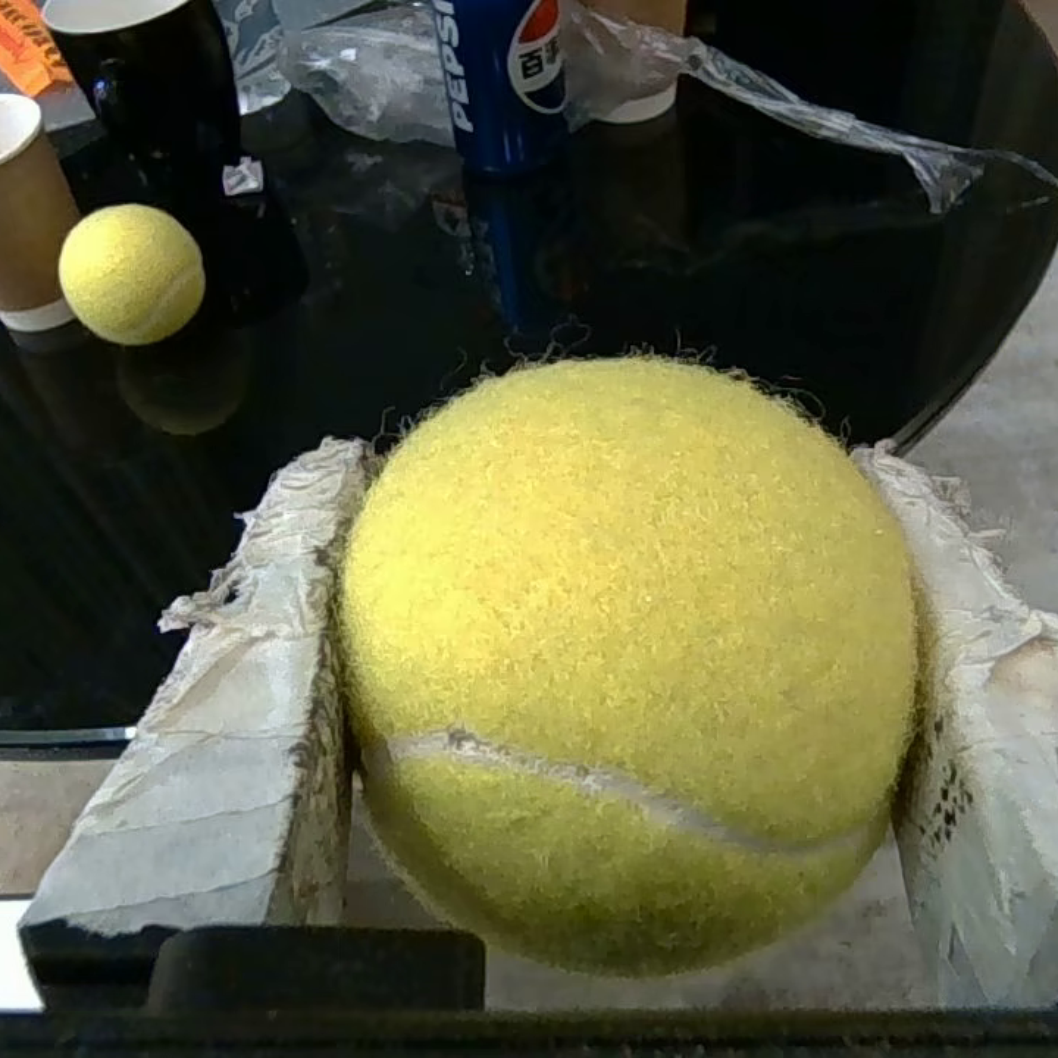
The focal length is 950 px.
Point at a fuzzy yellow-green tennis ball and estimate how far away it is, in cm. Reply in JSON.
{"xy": [130, 252], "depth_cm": 43.7}
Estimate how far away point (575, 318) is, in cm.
45.7
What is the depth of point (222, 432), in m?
0.44
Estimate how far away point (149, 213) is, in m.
0.45
